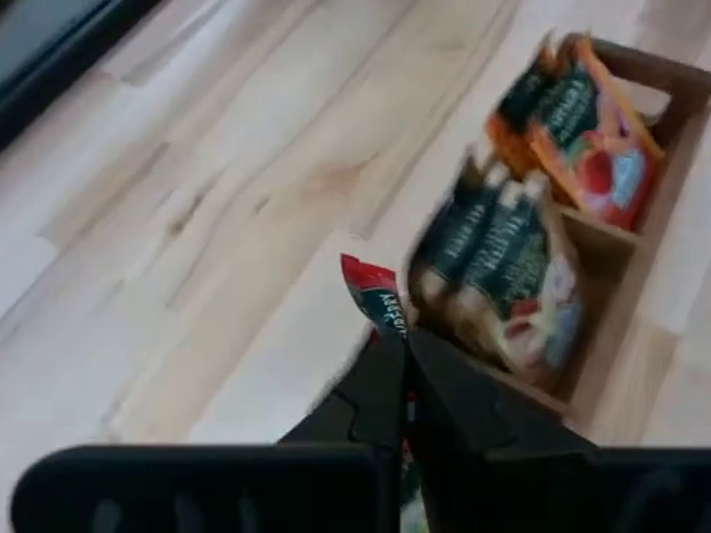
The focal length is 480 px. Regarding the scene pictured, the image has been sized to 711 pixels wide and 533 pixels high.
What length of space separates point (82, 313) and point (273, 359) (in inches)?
4.38

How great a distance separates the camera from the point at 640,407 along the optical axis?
20.7 cm

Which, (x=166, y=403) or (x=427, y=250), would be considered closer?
(x=427, y=250)

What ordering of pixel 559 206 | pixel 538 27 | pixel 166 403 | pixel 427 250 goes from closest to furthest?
pixel 427 250 → pixel 559 206 → pixel 166 403 → pixel 538 27

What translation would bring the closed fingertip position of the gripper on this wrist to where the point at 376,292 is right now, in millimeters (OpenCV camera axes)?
(-6, -13, 20)

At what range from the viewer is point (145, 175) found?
295 mm

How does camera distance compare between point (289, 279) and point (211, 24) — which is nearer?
point (289, 279)

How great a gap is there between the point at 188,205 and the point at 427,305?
0.176m

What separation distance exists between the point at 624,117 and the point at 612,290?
83mm

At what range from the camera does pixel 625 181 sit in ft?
0.685

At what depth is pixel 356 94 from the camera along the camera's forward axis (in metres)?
0.306

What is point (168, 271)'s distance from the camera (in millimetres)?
264

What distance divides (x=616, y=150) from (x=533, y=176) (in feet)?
0.174

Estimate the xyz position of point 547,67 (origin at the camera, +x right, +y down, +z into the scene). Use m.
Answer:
(0.084, -0.087, 0.208)

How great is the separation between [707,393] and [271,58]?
1.030ft

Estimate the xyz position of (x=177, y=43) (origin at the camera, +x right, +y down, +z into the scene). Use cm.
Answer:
(-12.8, -15.9, 34.4)

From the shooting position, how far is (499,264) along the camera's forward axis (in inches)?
6.65

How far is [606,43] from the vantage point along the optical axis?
0.701 ft

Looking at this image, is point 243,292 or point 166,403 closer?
point 166,403

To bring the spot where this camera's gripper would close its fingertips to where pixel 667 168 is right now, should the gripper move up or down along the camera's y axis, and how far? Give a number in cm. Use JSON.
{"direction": "up", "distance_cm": 6.3}

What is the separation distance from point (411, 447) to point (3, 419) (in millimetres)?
238

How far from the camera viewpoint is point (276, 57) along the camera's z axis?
0.328 m

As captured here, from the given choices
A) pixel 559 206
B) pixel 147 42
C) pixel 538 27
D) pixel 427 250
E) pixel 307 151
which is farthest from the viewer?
pixel 147 42

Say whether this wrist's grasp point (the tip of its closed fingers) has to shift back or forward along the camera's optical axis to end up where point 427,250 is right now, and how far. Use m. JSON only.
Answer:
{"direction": "forward", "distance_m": 0.062}

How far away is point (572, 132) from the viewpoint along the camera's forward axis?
0.197 m

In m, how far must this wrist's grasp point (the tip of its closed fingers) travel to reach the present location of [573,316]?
0.114

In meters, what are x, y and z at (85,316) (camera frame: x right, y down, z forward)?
(-0.145, 0.027, 0.258)
